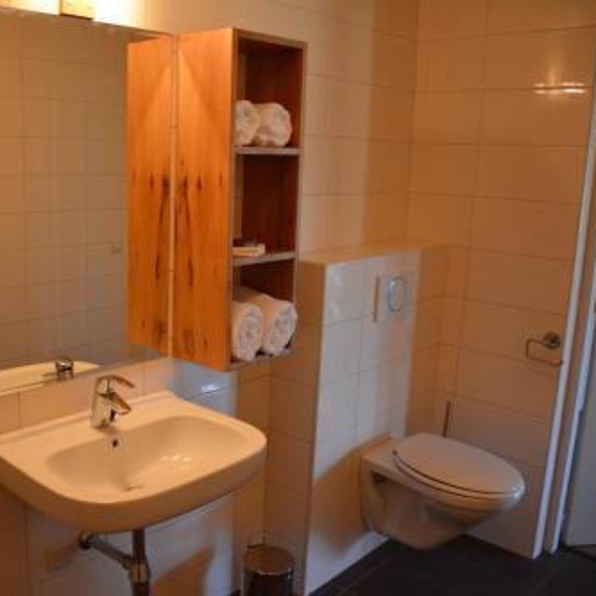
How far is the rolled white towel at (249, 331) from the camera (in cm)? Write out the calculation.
Opposite edges: (247, 302), (246, 361)
Actual span ≈ 16.6 cm
Span in the image = √((247 - 246)² + (361 - 302)²) = 59 px
Focal length ≈ 690 px
Distance from the camera = focal length × actual span / span in the image = 690 × 16.6 / 59 = 194.1 cm
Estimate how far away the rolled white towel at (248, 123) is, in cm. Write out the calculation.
Opposite edges: (246, 100), (246, 146)
Actual span ≈ 12.2 cm
Span in the image = 146 - 100 = 46 px
Distance from the camera = focal length × actual span / span in the image = 690 × 12.2 / 46 = 183.0 cm
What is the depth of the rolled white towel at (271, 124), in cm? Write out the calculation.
Opposite edges: (273, 102), (273, 147)
Actual span ≈ 12.6 cm
Span in the image = 147 - 102 = 45 px
Distance from the camera = focal length × actual span / span in the image = 690 × 12.6 / 45 = 193.2 cm
